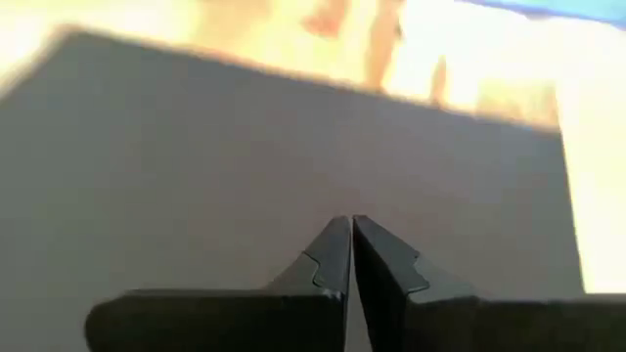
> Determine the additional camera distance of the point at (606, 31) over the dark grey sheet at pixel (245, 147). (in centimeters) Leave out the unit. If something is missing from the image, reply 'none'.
6.8
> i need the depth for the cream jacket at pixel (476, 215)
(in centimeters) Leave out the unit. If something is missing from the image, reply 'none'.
none
